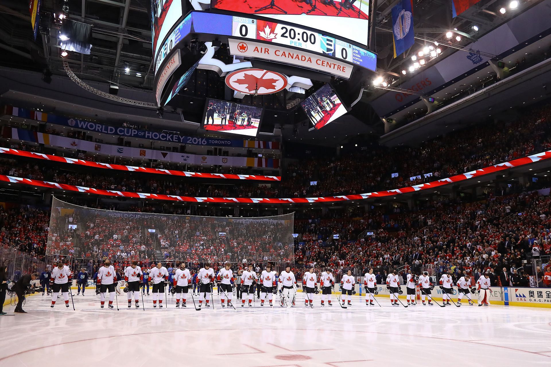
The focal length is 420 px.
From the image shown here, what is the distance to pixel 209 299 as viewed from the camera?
24.0m

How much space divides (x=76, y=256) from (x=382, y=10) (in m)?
22.3

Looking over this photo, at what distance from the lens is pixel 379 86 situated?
105 feet

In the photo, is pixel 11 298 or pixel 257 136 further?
pixel 257 136

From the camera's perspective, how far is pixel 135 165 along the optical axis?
1896 inches

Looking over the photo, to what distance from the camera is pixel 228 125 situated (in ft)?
62.2

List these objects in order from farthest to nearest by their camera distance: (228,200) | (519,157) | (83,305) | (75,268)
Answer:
(228,200), (519,157), (75,268), (83,305)

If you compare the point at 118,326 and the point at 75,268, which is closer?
the point at 118,326

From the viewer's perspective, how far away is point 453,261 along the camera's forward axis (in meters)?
26.6

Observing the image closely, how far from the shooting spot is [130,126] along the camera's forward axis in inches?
1843

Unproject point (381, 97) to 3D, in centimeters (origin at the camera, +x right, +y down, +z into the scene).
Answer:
(985, -797, 3944)

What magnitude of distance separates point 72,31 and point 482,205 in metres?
30.6

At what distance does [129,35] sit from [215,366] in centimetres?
2558

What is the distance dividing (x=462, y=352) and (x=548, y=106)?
103 feet

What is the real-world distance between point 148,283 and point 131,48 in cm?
1673

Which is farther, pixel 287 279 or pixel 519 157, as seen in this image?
pixel 519 157

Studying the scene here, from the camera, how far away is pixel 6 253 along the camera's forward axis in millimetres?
16281

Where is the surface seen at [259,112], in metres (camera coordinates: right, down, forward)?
(-0.73, -3.20, 19.17)

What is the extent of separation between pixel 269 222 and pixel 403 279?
9.78 meters

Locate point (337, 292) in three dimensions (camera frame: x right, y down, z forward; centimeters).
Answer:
(469, 828, 3231)

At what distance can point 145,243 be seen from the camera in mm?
23969

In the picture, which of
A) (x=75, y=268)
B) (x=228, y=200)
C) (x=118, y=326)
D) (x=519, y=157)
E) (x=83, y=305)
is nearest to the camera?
(x=118, y=326)

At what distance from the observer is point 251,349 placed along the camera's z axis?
729 cm
